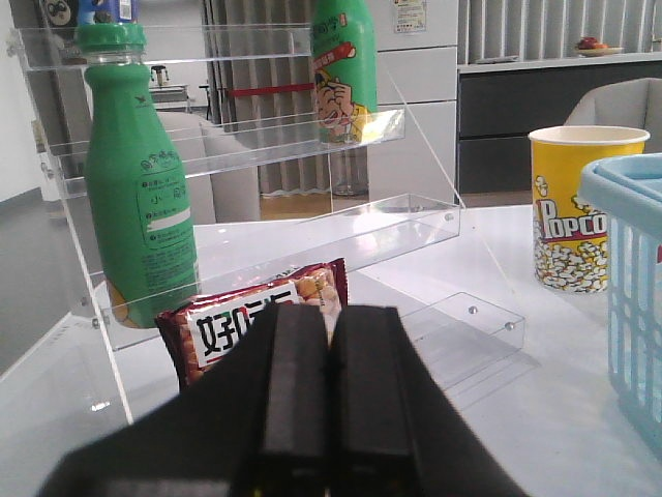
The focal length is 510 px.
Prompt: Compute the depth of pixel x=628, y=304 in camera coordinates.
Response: 35.8 cm

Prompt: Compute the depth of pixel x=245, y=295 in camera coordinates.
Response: 34.7 cm

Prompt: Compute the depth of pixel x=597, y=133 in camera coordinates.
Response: 58.1 cm

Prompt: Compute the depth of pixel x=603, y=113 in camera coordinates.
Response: 161.5 cm

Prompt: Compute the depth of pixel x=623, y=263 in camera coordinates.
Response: 35.5 cm

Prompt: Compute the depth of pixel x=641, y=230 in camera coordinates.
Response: 28.8 cm

